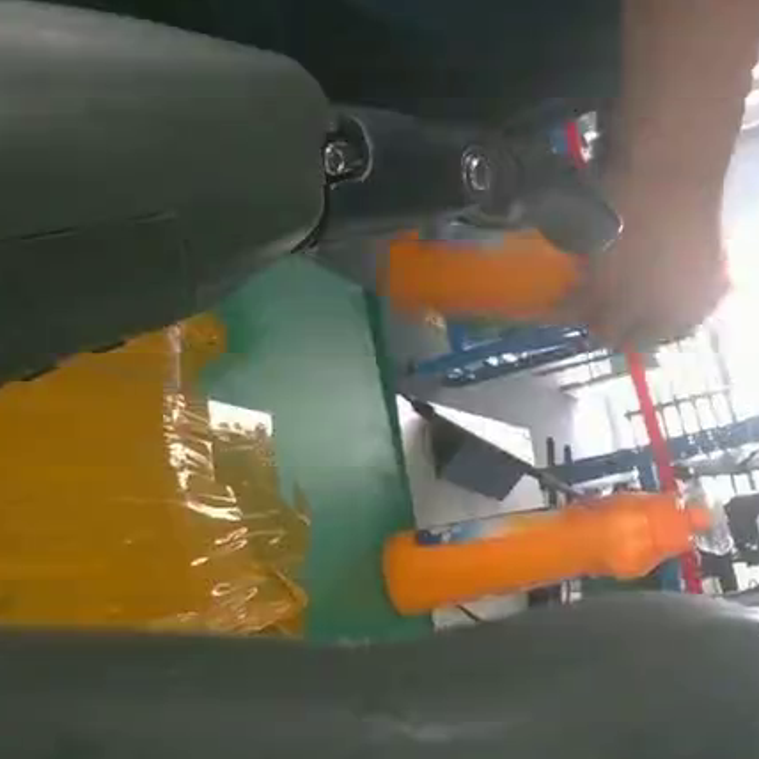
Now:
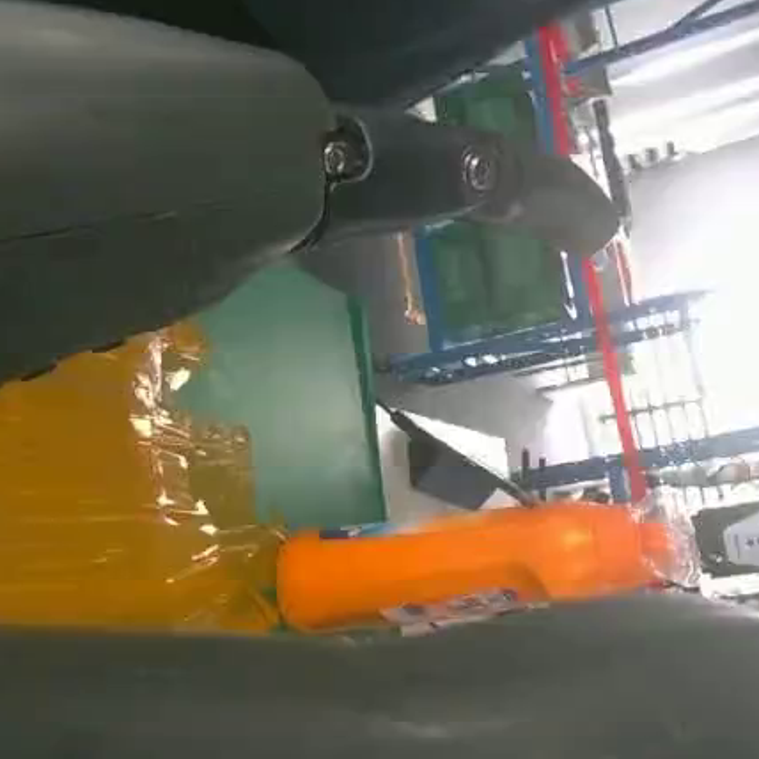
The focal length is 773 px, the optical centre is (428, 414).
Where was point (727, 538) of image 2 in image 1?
out of view
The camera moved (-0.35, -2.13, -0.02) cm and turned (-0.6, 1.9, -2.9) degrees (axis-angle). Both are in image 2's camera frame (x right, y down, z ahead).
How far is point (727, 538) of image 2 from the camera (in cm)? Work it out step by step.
Match in image 1: out of view, so can't triangulate
Estimated depth ≈ 265.2 cm
